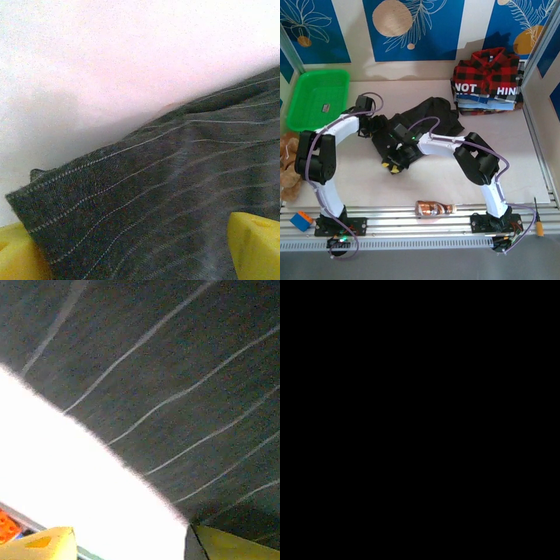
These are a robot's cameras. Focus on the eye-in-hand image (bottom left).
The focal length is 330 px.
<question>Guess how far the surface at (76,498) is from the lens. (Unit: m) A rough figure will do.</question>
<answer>Around 0.20 meters.</answer>
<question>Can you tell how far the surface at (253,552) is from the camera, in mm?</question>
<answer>Around 74 millimeters.</answer>
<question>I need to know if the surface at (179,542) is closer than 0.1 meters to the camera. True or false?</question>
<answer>False.</answer>
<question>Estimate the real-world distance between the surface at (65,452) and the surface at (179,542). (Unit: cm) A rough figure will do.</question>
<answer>Around 7 centimeters.</answer>
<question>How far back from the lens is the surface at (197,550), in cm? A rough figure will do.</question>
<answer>Around 8 centimeters.</answer>
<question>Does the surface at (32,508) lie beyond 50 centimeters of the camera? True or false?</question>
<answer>False.</answer>
